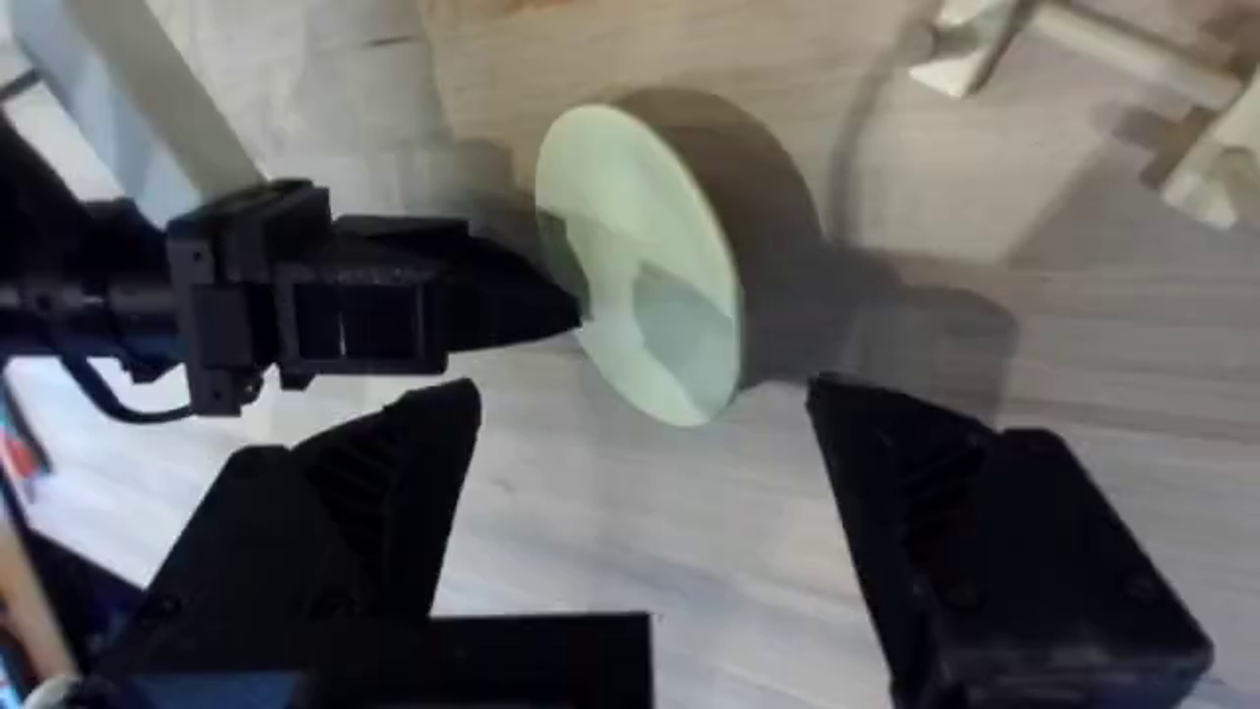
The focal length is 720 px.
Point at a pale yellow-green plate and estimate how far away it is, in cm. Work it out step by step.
Pixel: (636, 249)
Edge pixels: (577, 109), (707, 420)
Span in pixels = sqrt((707 - 577)**2 + (420 - 109)**2) = 337 px
Actual span ~ 11.5 cm
Distance from the camera = focal length * actual span / span in pixels = 720 * 11.5 / 337 = 24.6 cm
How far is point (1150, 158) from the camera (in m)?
0.18
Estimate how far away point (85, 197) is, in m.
0.50
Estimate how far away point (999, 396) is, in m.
0.22
